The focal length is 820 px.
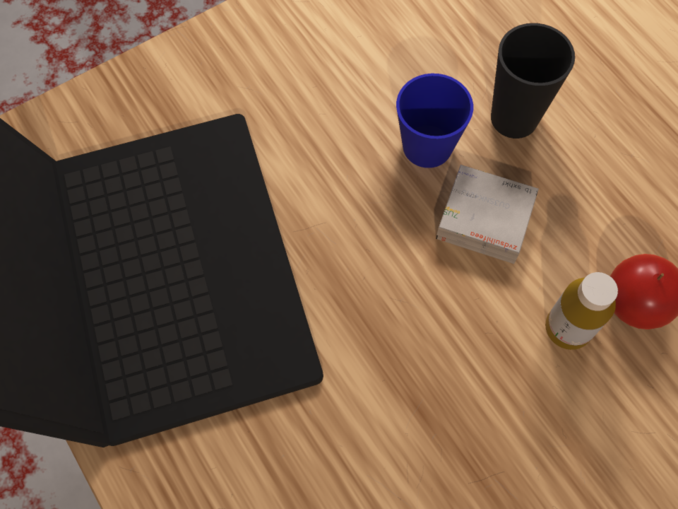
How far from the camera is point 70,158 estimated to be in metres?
0.844

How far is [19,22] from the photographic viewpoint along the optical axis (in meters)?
1.819

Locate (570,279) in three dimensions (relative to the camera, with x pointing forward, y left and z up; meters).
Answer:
(0.800, -0.226, -0.025)

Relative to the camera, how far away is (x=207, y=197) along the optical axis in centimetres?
82.5

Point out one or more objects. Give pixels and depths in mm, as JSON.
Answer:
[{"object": "box", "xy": [487, 214], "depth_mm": 798}, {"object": "laptop", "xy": [143, 286], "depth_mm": 786}]

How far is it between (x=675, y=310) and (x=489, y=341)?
0.168 meters

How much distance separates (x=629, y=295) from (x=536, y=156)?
19.1cm

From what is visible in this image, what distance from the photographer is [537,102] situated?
0.790 m

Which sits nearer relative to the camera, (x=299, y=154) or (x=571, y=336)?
(x=571, y=336)

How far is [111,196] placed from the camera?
825mm

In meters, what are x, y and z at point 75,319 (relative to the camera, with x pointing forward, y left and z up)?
(0.752, 0.242, -0.059)

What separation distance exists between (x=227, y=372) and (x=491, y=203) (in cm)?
30.2

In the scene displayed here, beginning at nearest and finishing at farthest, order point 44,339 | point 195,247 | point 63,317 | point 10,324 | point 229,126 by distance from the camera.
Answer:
1. point 10,324
2. point 44,339
3. point 63,317
4. point 195,247
5. point 229,126

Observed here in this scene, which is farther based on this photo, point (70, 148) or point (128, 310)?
point (70, 148)

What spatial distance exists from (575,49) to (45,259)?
60.1 cm

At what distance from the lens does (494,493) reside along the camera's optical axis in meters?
0.721

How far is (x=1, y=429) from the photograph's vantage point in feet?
4.799

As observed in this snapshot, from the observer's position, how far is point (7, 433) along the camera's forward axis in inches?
57.47
